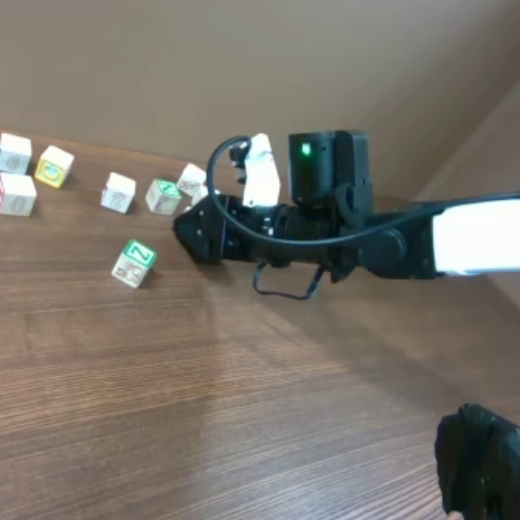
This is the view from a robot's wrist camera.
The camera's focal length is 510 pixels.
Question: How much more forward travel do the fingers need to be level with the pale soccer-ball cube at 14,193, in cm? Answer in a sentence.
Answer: In the gripper's forward direction, the gap from the tips to the pale soccer-ball cube at 14,193 measures 38.0 centimetres.

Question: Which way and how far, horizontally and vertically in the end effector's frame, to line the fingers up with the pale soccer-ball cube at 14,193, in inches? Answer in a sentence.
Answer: To line the gripper up with the pale soccer-ball cube at 14,193 in its own frame, it should move 7.2 inches left and 3.3 inches down.

